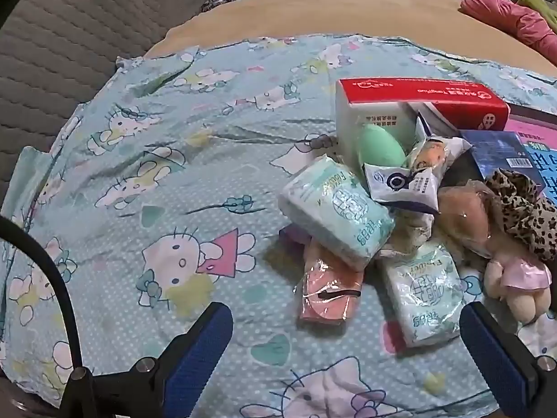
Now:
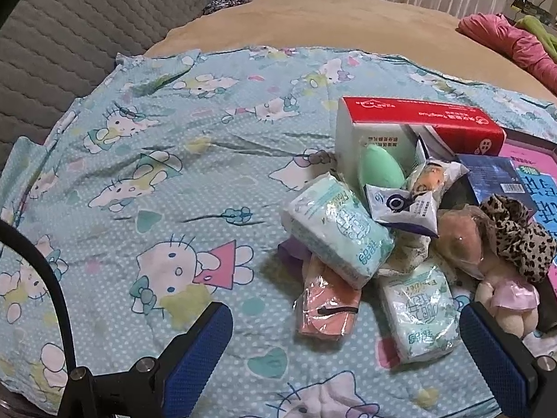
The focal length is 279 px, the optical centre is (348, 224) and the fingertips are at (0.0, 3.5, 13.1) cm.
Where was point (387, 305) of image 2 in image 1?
[391, 287]
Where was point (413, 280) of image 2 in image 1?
[417, 261]
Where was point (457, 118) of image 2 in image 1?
[458, 93]
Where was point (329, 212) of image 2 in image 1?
[325, 193]
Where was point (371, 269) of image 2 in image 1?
[370, 250]
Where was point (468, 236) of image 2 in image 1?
[472, 212]
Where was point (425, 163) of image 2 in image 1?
[425, 140]
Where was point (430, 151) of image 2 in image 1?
[431, 128]
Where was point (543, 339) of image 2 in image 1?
out of view
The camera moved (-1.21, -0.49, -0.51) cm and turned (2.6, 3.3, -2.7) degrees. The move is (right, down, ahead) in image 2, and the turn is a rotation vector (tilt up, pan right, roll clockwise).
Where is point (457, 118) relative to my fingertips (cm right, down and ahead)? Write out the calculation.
Match in image 1: (458, 93)
Lens distortion: too large to triangulate
Estimated depth ≈ 26.6 cm
Right of the camera ≈ 11.7 cm
Down from the camera ≈ -11.4 cm
Offset = (right, down, depth) - fingertips = (11.7, -11.4, 26.6) - (0.0, 3.5, 13.1) = (11.7, -14.9, 13.5) cm
If I closed now, would that point be between the fingertips? no
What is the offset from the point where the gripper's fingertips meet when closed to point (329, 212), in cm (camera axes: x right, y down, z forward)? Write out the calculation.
Match in image 1: (325, 193)
Lens distortion: small
Corrected for the turn = (325, 193) rotated by (-2.6, -3.3, 2.7) degrees = (310, 204)
Parallax in x = 310 - 329 = -19 px
Pixels from centre = 310 - 348 = -38 px
Depth = (focal length × move right - pixels from centre × move ahead) / parallax = (279 × (-1.21) - (-38) × (-0.51)) / (-19) = (-337.59 - 19.38) / (-19) = -356.97 / (-19) = 18.8 cm
Right of the camera = (x - centre x) × depth / focal length = (329 - 348) × 18.8 / 279 = -1.3 cm
Down from the camera = (y - centre y) × depth / focal length = (212 - 224) × 18.8 / 279 = -0.8 cm
Offset = (right, down, depth) - fingertips = (-1.3, -0.8, 18.8) - (0.0, 3.5, 13.1) = (-1.3, -4.3, 5.7) cm
If I closed now, would that point be between the fingertips? no
